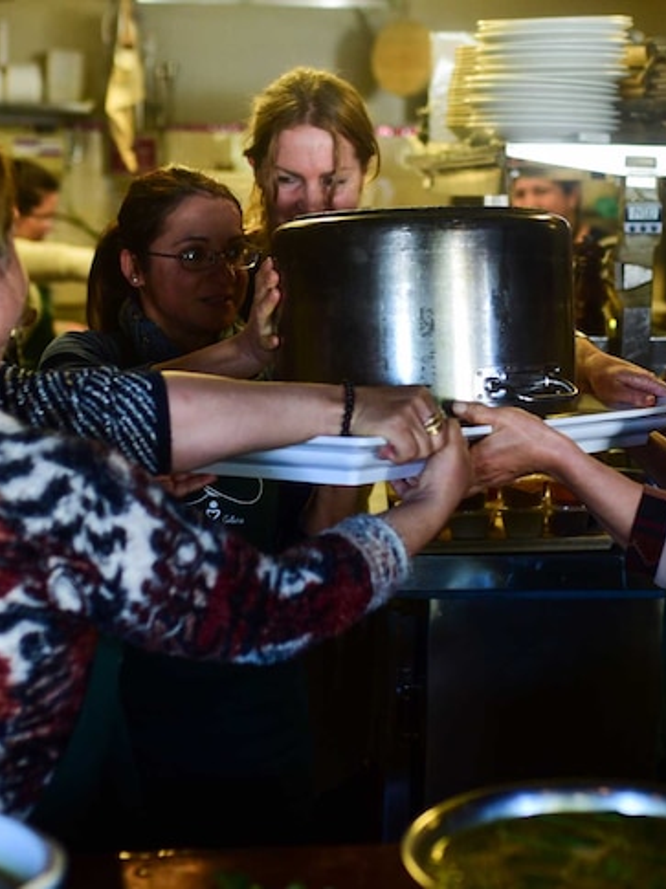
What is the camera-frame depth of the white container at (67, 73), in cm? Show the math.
Opposite edges: (63, 48), (63, 105)
True size parallel to the image plane ≈ 25.7 cm
Apparent size = 105 − 48 = 57 px
Focal length ≈ 1620 px
Distance from the camera = focal length × true size / apparent size = 1620 × 25.7 / 57 = 730.4 cm
